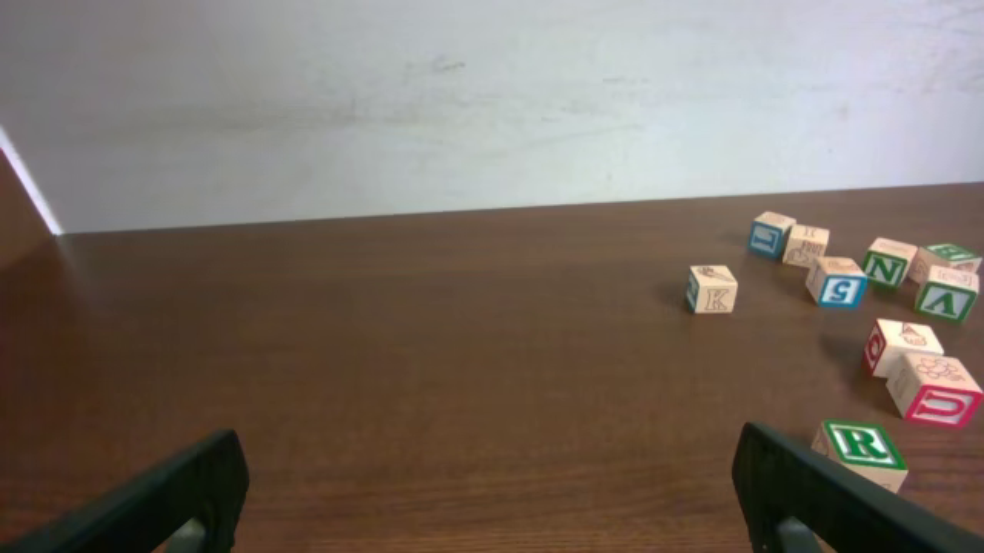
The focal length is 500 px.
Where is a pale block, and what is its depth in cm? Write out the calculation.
Position in the image: (934, 390)
Opposite edges: (928, 423), (940, 357)
Span in pixels = √((940 - 928)² + (423 - 357)²) = 67 px
Physical span ≈ 4.2 cm
Distance from the camera = focal length × physical span / span in pixels = 500 × 4.2 / 67 = 31.3 cm
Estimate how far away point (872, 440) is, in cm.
25.9
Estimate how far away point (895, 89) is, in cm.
55.8
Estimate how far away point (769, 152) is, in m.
0.594
